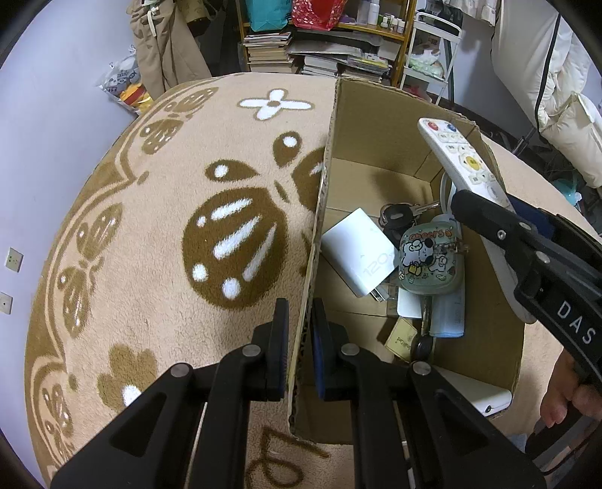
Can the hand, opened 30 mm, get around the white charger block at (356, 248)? No
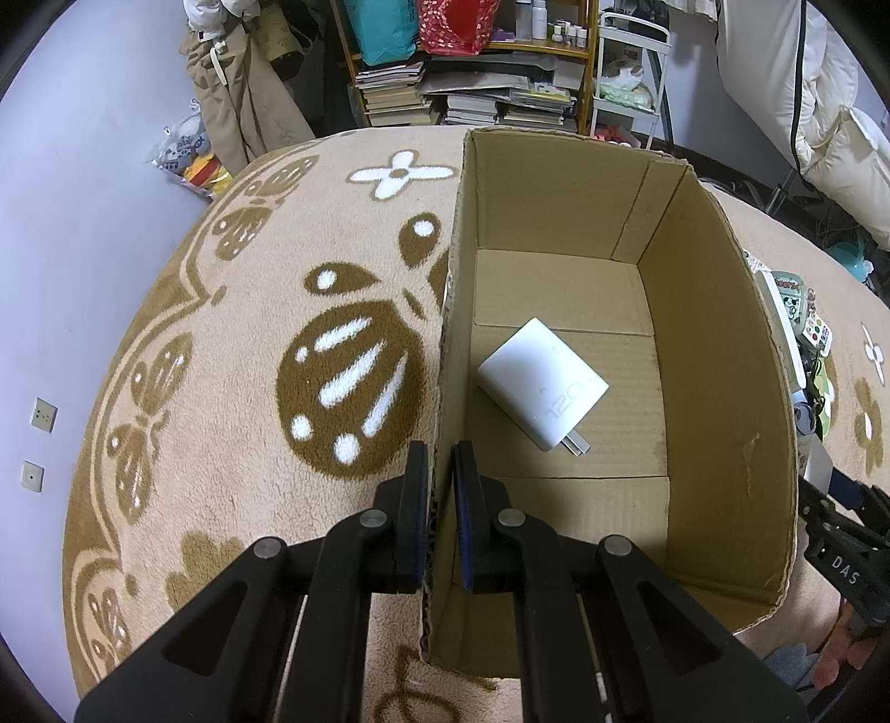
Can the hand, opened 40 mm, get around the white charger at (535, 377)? No
